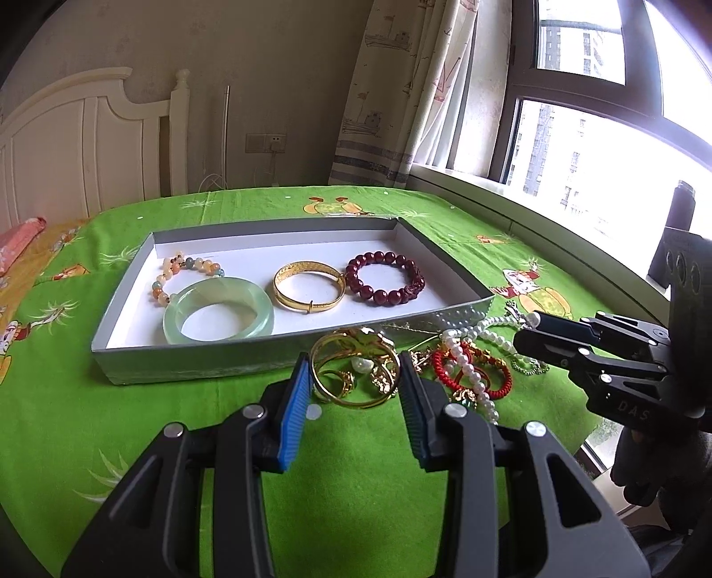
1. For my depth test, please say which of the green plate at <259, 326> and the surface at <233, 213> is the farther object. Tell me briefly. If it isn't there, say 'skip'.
skip
2. Ranking the surface at <516, 296> and the surface at <435, 447> by distance from the camera, which comes out farther? Tell me briefly.
the surface at <516, 296>
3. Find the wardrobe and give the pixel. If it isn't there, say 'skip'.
skip
4. Give a pixel on a green cloth, and its distance along the optical axis in centimetres. If it isn't there, say 'skip'.
<215, 396>, 13cm
5. Give a pixel on the tray, and its distance along the optical axis in centimetres. If it isn't there, say 'skip'.
<200, 365>, 13cm
